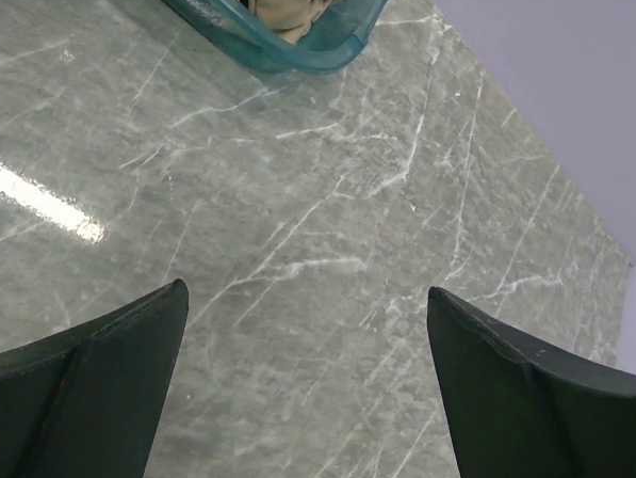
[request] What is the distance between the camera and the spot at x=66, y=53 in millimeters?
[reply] 318
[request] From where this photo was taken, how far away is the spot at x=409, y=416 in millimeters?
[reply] 473
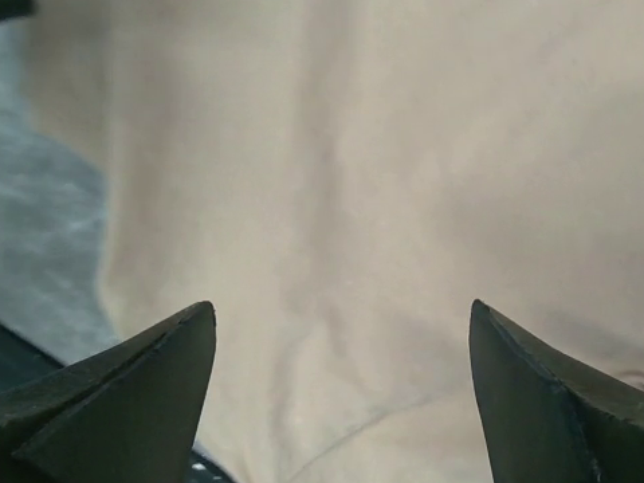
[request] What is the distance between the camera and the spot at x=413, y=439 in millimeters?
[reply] 265
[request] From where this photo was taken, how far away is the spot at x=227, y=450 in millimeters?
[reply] 313
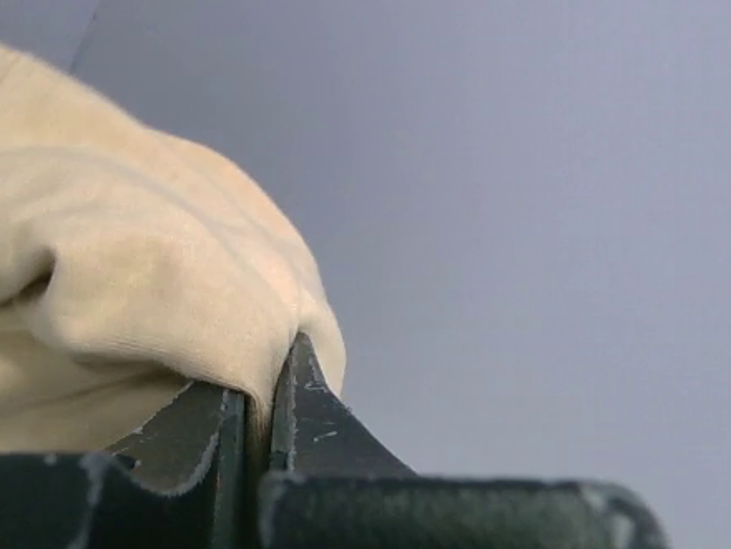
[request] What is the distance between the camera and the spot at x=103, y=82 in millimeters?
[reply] 476
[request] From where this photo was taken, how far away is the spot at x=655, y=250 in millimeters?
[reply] 409
